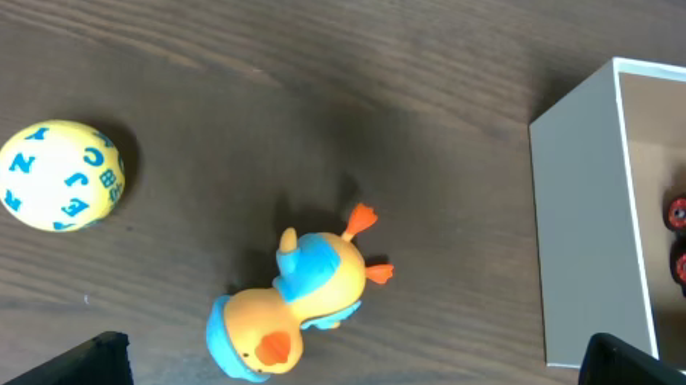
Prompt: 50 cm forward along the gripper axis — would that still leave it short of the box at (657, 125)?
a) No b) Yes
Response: a) No

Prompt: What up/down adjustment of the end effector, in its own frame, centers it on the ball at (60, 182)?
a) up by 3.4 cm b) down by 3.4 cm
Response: b) down by 3.4 cm

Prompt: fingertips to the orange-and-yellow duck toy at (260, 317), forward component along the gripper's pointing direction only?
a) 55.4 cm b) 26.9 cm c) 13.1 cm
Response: c) 13.1 cm

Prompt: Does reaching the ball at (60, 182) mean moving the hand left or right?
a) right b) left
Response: b) left

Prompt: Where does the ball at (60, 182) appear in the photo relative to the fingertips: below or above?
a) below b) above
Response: b) above

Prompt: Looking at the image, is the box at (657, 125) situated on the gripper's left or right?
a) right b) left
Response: a) right

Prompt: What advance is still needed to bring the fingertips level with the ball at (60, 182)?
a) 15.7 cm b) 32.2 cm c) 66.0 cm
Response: a) 15.7 cm

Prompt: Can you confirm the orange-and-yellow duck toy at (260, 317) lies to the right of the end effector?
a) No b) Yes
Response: a) No

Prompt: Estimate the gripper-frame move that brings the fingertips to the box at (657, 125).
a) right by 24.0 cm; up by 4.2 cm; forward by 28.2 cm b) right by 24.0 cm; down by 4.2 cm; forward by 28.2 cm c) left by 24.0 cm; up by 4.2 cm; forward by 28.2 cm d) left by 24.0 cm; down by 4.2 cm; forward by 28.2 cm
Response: b) right by 24.0 cm; down by 4.2 cm; forward by 28.2 cm

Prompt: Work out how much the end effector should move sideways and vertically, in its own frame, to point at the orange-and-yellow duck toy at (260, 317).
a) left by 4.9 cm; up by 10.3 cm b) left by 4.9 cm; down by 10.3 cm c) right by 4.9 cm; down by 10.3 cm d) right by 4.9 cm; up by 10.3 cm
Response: b) left by 4.9 cm; down by 10.3 cm

